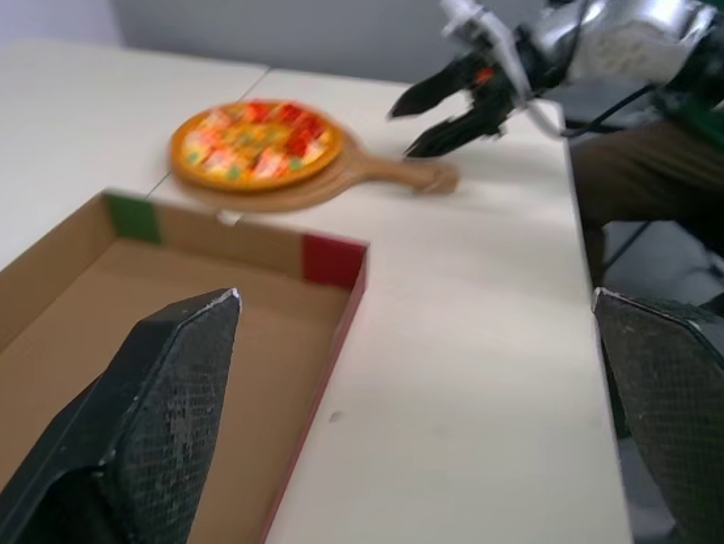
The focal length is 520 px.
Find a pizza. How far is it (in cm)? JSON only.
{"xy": [258, 144], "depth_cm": 50.0}
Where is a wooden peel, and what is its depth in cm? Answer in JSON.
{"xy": [354, 167], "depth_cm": 50.6}
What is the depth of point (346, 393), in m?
0.32
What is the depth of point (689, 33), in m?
0.38
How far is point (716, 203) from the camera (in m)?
0.96
